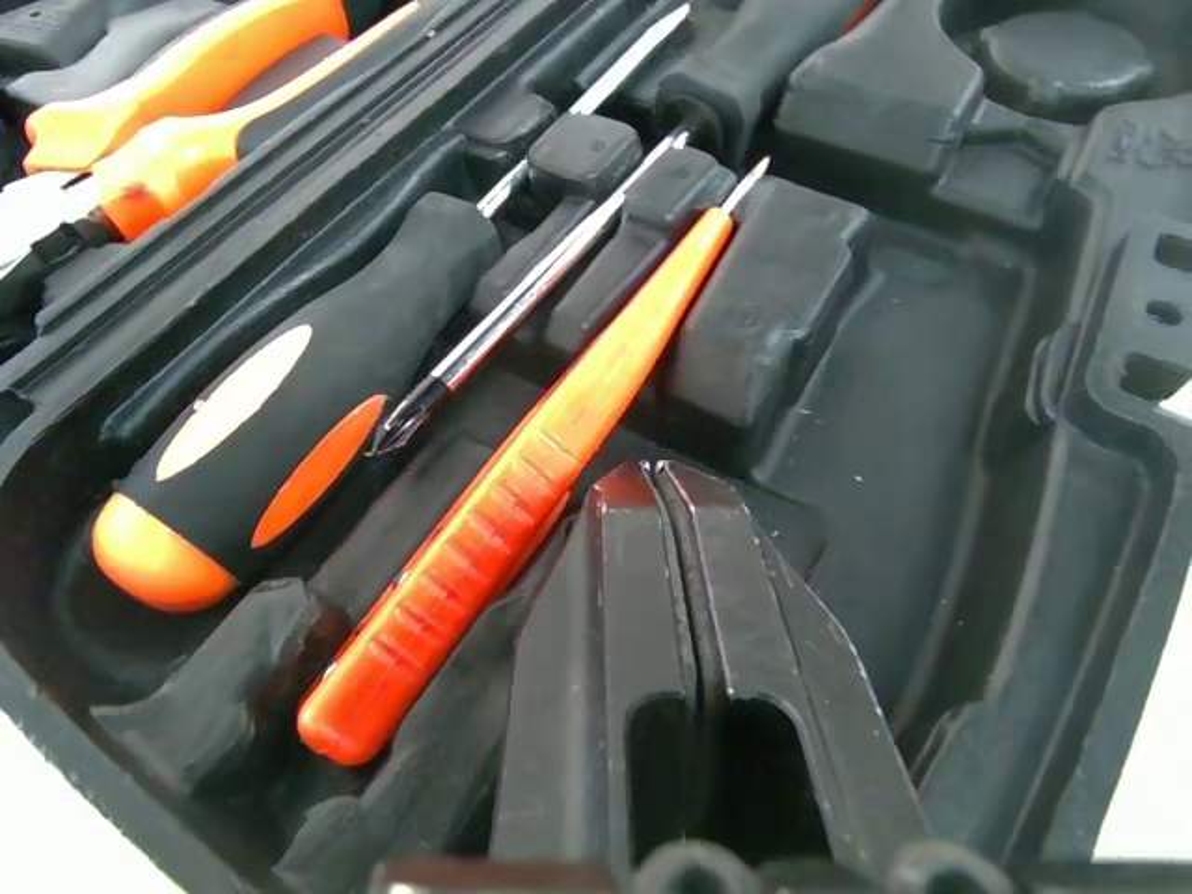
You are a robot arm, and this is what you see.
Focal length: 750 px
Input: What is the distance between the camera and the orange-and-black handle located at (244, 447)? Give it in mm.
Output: 106 mm
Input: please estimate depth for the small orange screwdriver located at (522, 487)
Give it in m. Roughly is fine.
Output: 0.10 m
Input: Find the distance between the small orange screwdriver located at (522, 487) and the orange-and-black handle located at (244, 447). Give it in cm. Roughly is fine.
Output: 4 cm
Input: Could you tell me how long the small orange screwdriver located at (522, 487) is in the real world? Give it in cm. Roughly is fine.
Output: 10 cm
